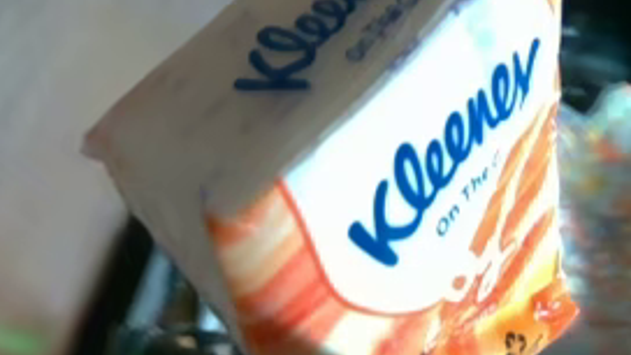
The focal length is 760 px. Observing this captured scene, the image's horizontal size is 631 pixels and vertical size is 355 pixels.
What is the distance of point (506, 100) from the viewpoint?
8.7cm

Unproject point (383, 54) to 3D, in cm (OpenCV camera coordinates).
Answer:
(0.7, -1.2, 7.2)

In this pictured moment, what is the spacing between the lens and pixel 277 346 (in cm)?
7.0

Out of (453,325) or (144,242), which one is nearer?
(453,325)

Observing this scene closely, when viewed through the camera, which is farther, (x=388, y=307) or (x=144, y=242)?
(x=144, y=242)

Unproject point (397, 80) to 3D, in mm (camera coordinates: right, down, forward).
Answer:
(8, -9, 71)

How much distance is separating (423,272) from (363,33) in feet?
0.087

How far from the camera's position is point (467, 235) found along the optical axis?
0.089 meters

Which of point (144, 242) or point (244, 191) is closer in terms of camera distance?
point (244, 191)

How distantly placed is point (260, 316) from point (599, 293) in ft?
10.887

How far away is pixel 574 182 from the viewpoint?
270.3cm

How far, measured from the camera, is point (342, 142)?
0.067m

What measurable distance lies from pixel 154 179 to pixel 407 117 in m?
0.025

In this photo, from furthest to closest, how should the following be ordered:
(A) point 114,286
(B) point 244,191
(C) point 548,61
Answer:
(A) point 114,286
(C) point 548,61
(B) point 244,191

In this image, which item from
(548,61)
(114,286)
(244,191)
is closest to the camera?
(244,191)

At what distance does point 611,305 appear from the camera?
316.1 cm

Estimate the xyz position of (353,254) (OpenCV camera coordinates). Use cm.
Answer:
(0.4, 0.7, 7.3)

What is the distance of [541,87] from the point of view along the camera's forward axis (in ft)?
0.308

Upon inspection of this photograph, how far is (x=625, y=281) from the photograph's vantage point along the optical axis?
305.1 cm

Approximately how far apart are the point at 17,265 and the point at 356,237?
0.972 ft

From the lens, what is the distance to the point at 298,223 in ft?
0.217

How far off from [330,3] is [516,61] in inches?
0.93

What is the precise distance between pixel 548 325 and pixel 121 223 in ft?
1.363
